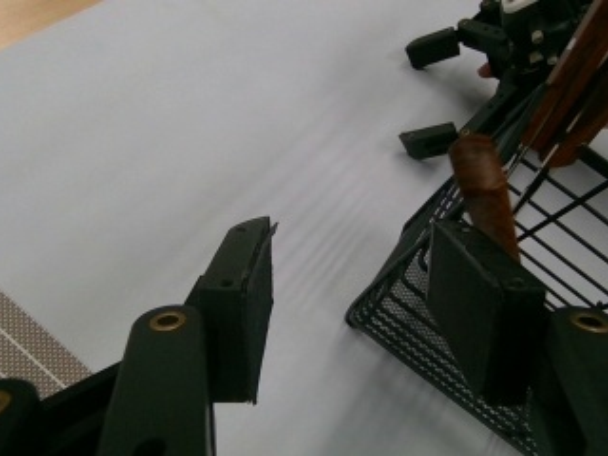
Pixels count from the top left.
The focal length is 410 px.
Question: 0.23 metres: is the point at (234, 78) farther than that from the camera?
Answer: yes

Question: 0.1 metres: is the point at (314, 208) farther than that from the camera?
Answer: yes

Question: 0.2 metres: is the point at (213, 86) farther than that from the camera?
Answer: yes

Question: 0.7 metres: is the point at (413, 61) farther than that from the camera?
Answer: no

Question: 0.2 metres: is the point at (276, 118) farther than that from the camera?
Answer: yes

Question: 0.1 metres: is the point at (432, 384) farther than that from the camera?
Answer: yes

